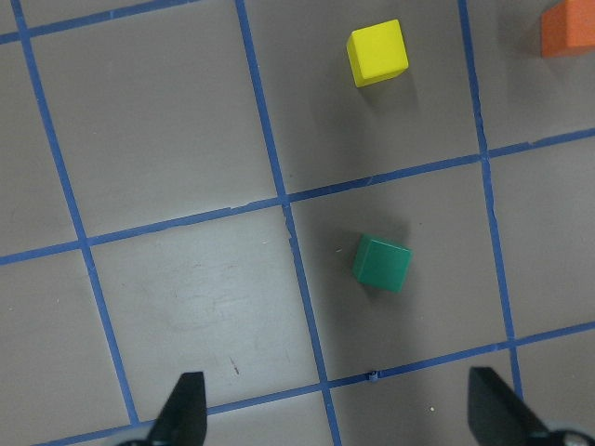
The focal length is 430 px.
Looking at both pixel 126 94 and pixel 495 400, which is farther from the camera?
pixel 126 94

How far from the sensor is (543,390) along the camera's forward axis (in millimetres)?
555

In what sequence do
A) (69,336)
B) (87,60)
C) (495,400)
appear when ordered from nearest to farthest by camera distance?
1. (495,400)
2. (87,60)
3. (69,336)

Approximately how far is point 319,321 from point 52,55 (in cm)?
43.3

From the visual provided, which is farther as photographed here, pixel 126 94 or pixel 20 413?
pixel 20 413

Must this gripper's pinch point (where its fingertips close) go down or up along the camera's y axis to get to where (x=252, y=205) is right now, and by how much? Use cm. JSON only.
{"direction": "up", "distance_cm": 7.8}

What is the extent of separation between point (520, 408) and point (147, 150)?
1.530ft

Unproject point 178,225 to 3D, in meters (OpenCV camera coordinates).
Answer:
(-0.145, 0.004, 0.508)

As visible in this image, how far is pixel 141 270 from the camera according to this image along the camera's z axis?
1.687 feet

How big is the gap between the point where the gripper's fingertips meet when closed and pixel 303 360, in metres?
0.394

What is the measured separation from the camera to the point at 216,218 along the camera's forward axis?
0.509 metres

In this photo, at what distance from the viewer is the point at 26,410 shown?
532mm

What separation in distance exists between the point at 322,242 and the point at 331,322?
101 millimetres

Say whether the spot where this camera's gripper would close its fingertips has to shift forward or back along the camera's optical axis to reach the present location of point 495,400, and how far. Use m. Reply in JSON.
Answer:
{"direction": "back", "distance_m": 0.036}

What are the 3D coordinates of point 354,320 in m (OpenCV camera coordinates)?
(0.066, 0.121, 0.532)

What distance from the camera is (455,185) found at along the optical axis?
0.513 meters

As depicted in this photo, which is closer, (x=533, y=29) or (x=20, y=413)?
(x=533, y=29)

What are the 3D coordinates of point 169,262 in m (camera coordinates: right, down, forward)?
(-0.158, 0.048, 0.514)

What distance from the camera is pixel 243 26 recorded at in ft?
1.577

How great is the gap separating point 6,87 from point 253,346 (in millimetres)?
412

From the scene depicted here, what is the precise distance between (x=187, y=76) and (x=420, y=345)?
427mm

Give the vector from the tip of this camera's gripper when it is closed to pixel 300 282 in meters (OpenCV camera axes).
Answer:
(-0.013, 0.015, 0.363)

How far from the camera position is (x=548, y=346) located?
547 millimetres

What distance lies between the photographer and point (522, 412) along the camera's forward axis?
114 millimetres

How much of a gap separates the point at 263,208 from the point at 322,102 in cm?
14.0

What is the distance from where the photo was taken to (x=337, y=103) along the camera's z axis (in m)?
0.496

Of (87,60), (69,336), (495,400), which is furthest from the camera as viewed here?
(69,336)
